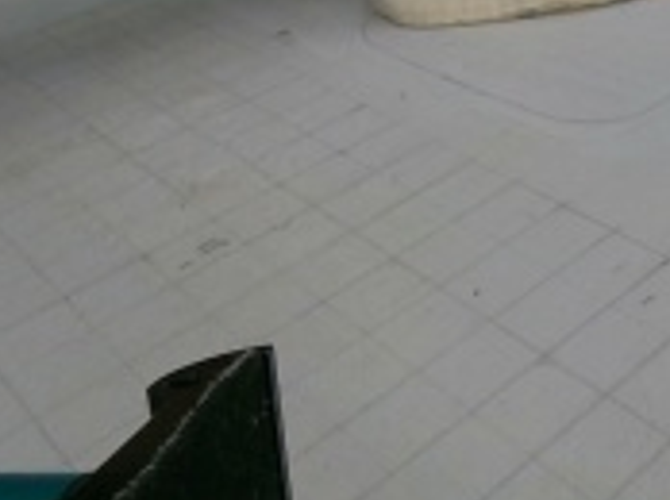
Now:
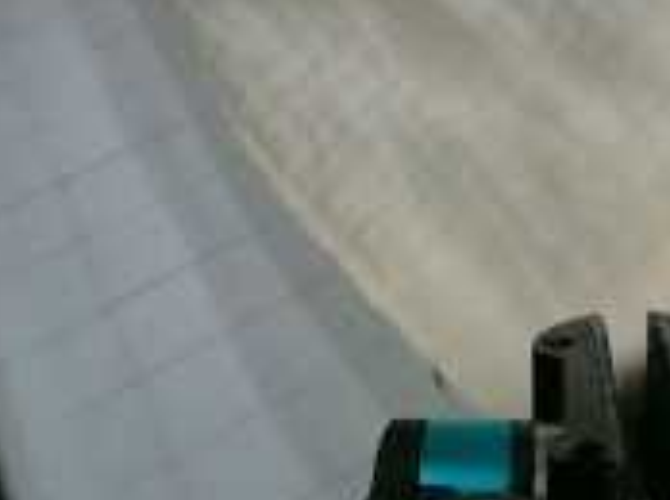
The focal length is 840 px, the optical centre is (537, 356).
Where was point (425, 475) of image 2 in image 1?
on the gripper
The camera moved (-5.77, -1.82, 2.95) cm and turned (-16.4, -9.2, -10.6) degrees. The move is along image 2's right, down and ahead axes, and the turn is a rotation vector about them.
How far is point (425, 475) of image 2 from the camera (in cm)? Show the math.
Match in image 1: it moves with the camera, so can't triangulate
Depth by eye ≈ 8.2 cm
